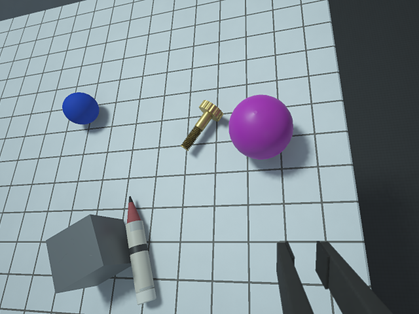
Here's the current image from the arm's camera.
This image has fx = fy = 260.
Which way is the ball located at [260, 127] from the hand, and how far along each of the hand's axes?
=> left: 1.2 centimeters, up: 6.5 centimeters, forward: 10.5 centimeters
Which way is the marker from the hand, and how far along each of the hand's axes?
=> left: 13.4 centimeters, down: 7.0 centimeters, forward: 11.9 centimeters
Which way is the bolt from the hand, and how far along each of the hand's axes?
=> left: 7.2 centimeters, up: 6.6 centimeters, forward: 17.3 centimeters
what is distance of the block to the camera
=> 24.7 centimeters
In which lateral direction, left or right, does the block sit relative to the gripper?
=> left
